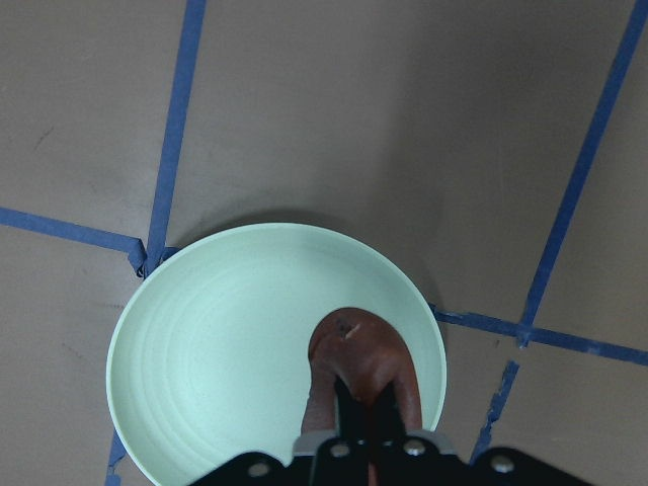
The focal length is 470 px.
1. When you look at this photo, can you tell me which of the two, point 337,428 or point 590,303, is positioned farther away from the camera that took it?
Out of point 337,428 and point 590,303, the one further from the camera is point 590,303.
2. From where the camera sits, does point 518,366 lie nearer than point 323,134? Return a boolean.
false
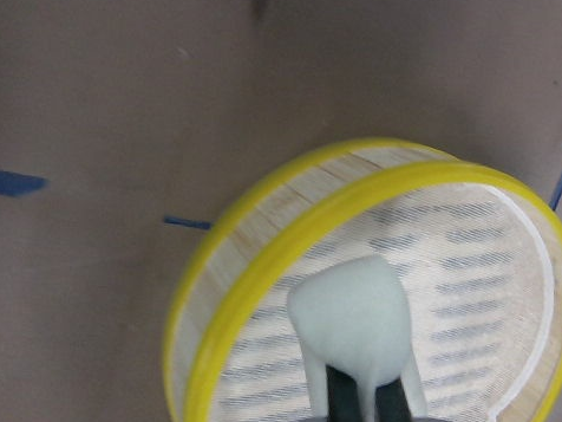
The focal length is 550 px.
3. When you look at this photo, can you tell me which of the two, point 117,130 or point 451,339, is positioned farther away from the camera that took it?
Out of point 117,130 and point 451,339, the one further from the camera is point 451,339.
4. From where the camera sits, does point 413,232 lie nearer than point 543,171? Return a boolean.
true
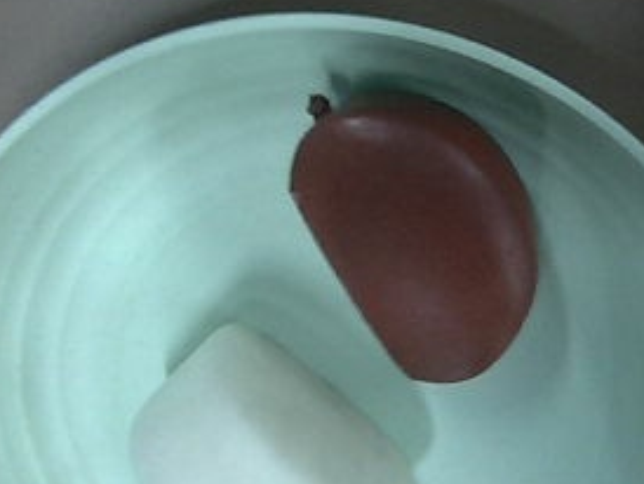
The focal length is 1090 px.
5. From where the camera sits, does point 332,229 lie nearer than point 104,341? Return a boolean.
true
